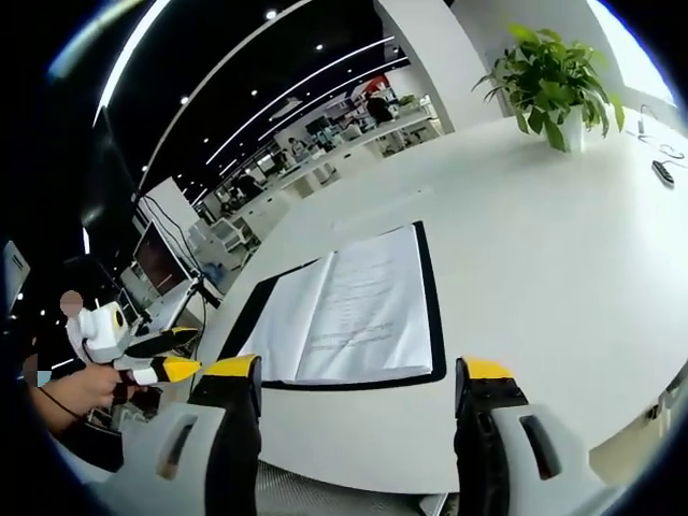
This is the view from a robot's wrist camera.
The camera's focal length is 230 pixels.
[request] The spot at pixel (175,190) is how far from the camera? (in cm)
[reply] 348 cm
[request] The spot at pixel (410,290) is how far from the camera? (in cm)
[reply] 30 cm
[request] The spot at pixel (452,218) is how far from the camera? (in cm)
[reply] 39 cm
